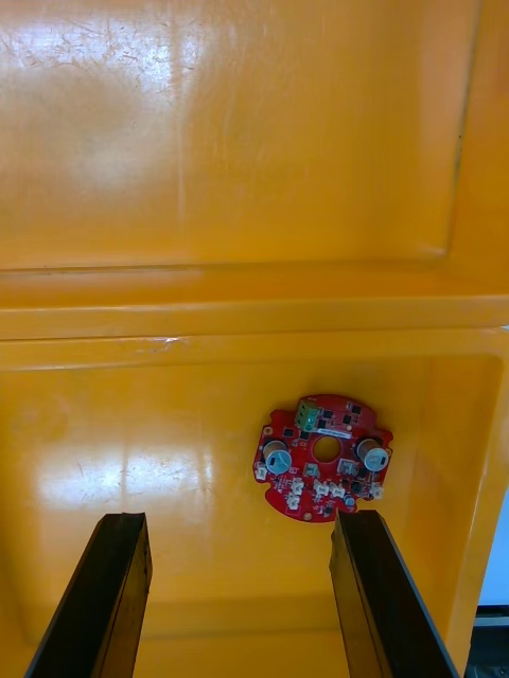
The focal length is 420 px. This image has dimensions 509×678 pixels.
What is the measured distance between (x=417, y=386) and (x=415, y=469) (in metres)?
0.065

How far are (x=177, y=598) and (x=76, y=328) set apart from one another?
0.254 meters

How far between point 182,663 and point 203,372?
24.7 cm

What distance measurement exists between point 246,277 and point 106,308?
75 millimetres

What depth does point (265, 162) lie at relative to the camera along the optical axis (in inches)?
8.85

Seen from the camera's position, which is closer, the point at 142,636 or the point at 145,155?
the point at 145,155

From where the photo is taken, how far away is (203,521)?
0.300m

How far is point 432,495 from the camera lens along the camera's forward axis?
272 mm

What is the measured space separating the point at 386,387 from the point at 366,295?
107 millimetres

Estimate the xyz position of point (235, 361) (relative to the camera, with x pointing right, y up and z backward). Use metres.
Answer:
(-0.004, -0.015, -0.192)

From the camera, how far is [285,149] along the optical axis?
0.223 m

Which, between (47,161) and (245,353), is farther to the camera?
(47,161)

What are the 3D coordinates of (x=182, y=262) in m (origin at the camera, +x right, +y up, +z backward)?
(-0.035, 0.038, -0.240)

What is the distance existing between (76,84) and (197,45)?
2.53 inches

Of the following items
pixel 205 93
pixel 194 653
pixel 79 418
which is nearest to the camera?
pixel 205 93

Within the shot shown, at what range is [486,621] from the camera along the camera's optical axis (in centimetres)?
36.9

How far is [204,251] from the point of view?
0.238 meters

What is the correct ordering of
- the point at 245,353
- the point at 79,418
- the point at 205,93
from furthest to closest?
the point at 79,418 > the point at 205,93 > the point at 245,353

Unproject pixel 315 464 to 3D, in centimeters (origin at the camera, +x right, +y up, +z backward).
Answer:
(4.7, -9.0, -27.7)

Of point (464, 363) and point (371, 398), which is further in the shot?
point (371, 398)

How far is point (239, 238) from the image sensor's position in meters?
0.237

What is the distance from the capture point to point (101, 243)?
235 mm

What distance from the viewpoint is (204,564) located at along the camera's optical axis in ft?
1.029
